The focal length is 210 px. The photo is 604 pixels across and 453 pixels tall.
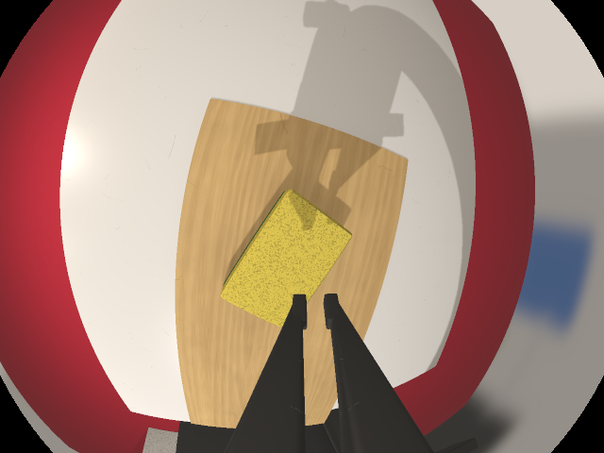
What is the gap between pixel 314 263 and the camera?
0.167 m

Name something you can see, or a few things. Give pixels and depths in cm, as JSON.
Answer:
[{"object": "sponge", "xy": [285, 259], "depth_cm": 16.0}]

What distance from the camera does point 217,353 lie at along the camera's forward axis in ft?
0.588

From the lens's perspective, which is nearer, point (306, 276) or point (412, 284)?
point (306, 276)

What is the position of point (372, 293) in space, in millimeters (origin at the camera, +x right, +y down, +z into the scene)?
(79, 76, 217)

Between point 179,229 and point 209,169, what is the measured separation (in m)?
0.057

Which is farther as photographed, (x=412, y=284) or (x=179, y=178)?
(x=412, y=284)

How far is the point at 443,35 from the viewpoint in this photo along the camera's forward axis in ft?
0.703

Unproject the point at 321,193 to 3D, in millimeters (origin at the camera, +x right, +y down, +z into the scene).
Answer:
(17, -29, 187)

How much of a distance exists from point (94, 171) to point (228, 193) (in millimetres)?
147

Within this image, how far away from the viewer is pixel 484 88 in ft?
4.242

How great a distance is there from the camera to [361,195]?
19.8cm

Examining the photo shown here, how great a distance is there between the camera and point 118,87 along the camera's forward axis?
0.119 m

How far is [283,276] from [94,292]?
0.210 m

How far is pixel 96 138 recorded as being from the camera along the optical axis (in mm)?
121

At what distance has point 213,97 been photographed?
0.151 m

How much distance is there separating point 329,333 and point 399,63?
13.66 inches

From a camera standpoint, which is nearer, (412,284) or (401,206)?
(401,206)
